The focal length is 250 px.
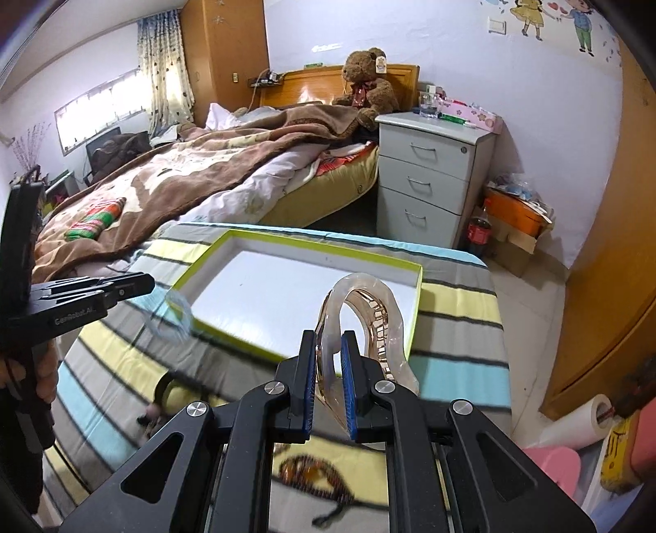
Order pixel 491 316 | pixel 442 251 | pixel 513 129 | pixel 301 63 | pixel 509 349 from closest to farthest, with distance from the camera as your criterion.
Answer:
pixel 491 316 → pixel 442 251 → pixel 509 349 → pixel 513 129 → pixel 301 63

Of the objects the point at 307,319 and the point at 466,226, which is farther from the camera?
the point at 466,226

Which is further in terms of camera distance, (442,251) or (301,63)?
(301,63)

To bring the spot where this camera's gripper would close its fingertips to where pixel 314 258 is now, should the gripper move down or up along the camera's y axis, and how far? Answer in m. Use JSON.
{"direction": "up", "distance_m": 0.058}

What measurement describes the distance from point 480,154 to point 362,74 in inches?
24.51

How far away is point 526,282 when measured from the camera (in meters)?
0.903

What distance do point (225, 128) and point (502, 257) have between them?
1820 mm

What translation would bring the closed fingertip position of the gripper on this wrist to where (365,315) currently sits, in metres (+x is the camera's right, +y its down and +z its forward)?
(0.021, -0.013, 0.012)

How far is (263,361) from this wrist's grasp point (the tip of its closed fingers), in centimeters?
13.2

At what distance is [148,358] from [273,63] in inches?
92.30

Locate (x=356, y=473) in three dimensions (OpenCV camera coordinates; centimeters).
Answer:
(2.4, 15.7, 15.4)

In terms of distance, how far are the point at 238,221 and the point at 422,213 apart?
69.5 centimetres

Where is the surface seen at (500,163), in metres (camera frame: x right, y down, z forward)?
(0.821, -0.526, 0.897)

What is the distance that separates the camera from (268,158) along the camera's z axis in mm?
751

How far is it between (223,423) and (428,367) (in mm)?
207

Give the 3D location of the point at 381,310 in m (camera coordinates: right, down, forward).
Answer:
(0.031, 0.020, 0.139)

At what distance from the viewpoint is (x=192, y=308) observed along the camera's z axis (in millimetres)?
284

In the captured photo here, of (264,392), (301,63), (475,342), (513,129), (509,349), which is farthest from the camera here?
(301,63)

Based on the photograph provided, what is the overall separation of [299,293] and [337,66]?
5.175 ft

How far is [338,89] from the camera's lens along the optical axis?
126.7cm

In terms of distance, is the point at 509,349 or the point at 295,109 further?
the point at 295,109

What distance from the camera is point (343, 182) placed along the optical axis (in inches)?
35.78

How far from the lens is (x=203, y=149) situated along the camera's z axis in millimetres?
1165

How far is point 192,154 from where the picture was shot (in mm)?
1091

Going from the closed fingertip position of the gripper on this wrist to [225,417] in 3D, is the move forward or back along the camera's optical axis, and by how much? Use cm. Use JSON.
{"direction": "back", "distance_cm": 6.5}

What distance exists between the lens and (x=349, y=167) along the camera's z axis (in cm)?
90.7

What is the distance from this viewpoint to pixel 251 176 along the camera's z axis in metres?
0.693
